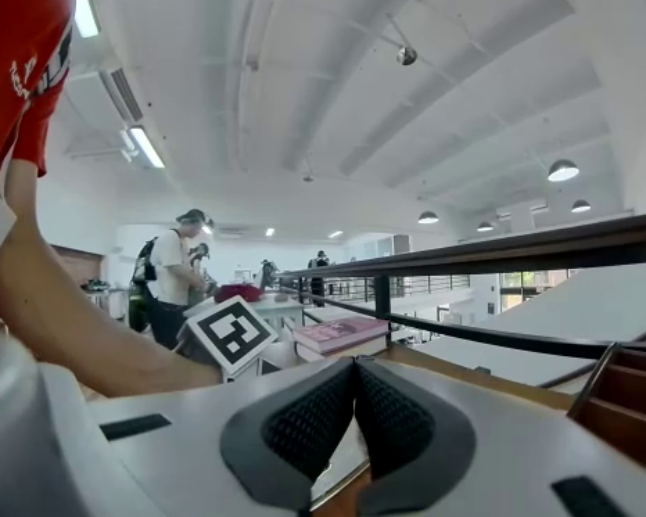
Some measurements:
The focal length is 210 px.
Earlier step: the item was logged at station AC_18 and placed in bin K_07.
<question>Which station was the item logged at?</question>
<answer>The item was logged at station AC_18.</answer>
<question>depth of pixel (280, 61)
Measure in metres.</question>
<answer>2.06 metres.</answer>
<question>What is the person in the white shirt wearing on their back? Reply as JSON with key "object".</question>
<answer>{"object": "backpack"}</answer>
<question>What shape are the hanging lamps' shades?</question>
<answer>Dome-shaped</answer>
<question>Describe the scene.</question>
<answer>A dark gripper points into a large, bright white room with a high ceiling and hanging lamps. Near it are a black-and-white patterned marker, books and a dark railing, with someone's bare arm and red sleeve on the left. Further back, several people stand around, one in a white shirt and a cap.</answer>
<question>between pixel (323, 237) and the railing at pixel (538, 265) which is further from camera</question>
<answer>Pixel (323, 237).</answer>
